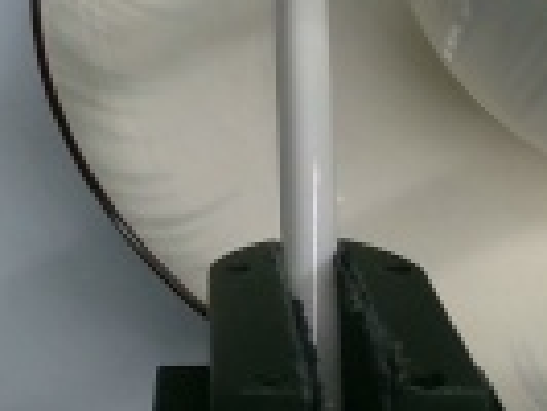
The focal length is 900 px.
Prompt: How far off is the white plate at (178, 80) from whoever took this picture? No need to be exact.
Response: Around 19 centimetres.

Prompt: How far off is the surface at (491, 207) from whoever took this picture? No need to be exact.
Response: Around 19 centimetres.

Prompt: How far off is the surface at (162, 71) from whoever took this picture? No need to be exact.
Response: Around 19 centimetres.

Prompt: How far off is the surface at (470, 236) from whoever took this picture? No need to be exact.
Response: Around 18 centimetres.

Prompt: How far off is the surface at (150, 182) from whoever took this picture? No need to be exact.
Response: Around 17 centimetres.

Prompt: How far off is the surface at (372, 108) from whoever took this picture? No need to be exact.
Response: Around 19 centimetres.

